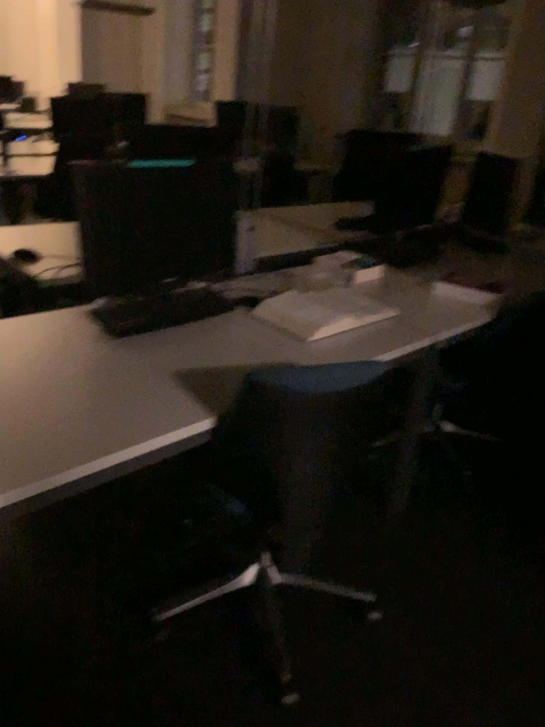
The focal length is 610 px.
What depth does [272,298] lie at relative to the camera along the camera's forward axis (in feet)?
6.52

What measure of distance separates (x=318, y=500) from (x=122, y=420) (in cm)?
50

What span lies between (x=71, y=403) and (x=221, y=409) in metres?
0.33

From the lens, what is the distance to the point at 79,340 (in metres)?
1.61

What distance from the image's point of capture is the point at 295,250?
2.32m

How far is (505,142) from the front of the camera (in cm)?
287

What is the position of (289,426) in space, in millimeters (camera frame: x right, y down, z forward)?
(40, 155, 1339)

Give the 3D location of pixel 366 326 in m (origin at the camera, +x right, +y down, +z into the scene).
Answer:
(0.28, -0.09, 1.82)

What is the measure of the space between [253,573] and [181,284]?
90cm

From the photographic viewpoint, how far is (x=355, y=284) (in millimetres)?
2150

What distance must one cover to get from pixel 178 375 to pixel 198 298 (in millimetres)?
458

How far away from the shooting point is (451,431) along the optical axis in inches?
108

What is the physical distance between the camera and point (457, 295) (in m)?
2.18

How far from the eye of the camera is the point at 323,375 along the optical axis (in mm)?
1279

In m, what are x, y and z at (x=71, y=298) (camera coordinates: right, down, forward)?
(-0.73, -0.21, 2.21)

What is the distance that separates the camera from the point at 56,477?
1.11 meters
